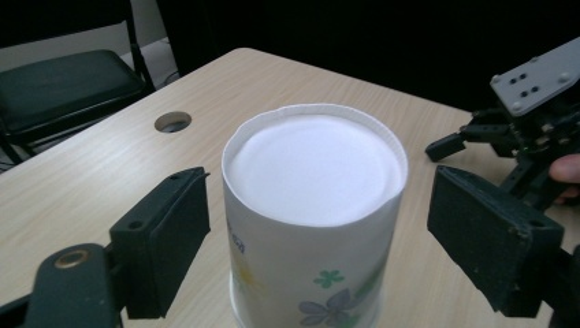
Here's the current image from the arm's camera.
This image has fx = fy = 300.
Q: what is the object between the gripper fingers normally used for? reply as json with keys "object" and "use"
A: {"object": "paper cup", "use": "holding drinks"}
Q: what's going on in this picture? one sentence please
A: a white paper cup with a flower print sits on a light wood table between two black gripper fingers, with a dark chair behind and part of another black and grey device held by a hand on the right.
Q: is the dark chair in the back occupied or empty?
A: it's empty
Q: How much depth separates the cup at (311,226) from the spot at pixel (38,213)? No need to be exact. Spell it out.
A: Twenty-two centimetres.
